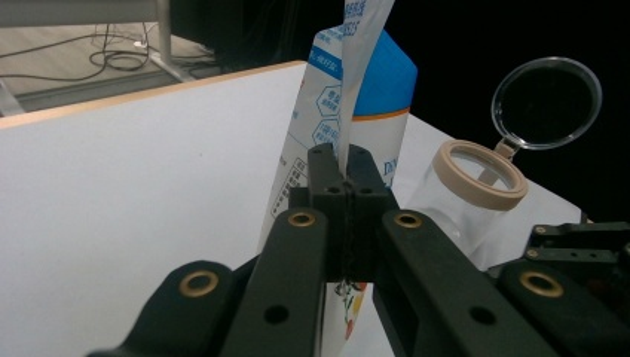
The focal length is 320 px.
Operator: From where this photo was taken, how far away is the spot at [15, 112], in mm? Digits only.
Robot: 1223
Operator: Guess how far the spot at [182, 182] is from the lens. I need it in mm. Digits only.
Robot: 309
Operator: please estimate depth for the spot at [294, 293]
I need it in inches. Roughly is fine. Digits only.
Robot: 2
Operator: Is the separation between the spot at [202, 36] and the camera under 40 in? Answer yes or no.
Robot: No.
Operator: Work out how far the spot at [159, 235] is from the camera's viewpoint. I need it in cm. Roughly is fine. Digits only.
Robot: 26
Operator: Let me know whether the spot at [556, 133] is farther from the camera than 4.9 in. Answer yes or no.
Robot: Yes.
